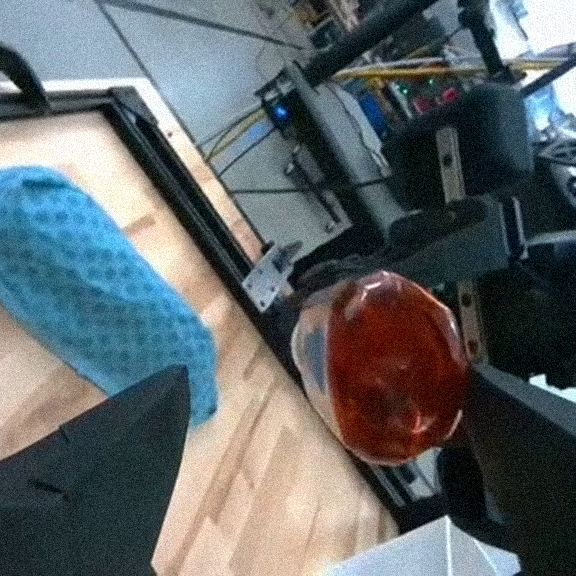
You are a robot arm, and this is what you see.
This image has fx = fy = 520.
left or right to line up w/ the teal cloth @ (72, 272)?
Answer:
Left, judging by the image.
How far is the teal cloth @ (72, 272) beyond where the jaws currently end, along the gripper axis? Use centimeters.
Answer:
Looks like 28.4 cm.
